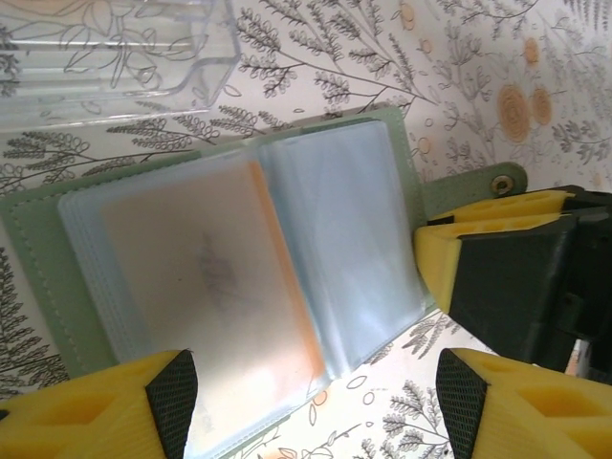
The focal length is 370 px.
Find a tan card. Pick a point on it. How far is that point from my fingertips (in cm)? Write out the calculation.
Where the fingertips would meet: at (316, 366), depth ≈ 9.4 cm
Tan card: at (203, 255), depth ≈ 12.4 cm
Ahead = object depth − fingertip depth = 12.4 − 9.4 = 3.0 cm
Right of the fingertips ≈ -3.7 cm
Down from the fingertips ≈ -2.6 cm
Straight-line distance = √(ahead² + right² + down²) = √(3.0² + (-3.7)² + (-2.6)²) = 5.4 cm
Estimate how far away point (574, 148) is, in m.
0.296
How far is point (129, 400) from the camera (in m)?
0.066
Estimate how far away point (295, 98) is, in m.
0.154
